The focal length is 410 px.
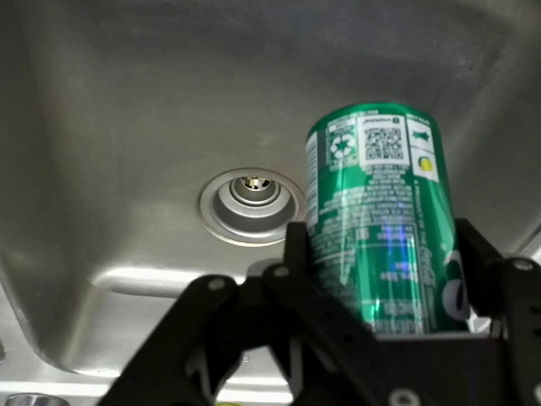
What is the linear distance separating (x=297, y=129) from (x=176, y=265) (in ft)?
0.738

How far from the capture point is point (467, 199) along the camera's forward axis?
343 millimetres

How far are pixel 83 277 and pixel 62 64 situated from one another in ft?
0.784

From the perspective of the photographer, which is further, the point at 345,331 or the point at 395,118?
the point at 395,118

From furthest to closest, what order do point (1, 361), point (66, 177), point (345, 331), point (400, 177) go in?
point (1, 361) > point (66, 177) > point (400, 177) > point (345, 331)

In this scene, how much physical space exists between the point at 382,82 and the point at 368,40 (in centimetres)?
4.0

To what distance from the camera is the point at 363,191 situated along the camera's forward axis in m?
0.138

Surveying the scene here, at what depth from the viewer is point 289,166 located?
40.0 cm

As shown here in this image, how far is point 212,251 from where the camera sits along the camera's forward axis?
48.3 centimetres

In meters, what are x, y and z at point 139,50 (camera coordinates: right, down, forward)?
(-0.096, -0.113, 0.311)

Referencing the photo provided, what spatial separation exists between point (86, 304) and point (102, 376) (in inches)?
3.04

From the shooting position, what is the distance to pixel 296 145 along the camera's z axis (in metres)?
0.381

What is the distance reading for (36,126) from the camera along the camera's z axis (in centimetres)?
30.7

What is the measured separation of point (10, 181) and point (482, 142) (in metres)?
0.351

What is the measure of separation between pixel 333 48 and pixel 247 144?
0.118m

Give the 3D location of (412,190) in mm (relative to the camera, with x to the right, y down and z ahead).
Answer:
(48, -4, 136)

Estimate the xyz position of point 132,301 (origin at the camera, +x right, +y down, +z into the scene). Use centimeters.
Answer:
(-15.5, 11.2, 48.0)

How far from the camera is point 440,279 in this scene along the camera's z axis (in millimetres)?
127

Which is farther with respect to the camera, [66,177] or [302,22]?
[66,177]

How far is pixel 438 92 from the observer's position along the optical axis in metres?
0.330

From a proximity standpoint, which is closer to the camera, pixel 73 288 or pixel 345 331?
pixel 345 331

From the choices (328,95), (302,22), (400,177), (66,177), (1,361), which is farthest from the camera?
(1,361)

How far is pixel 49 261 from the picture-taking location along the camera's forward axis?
37.4 centimetres
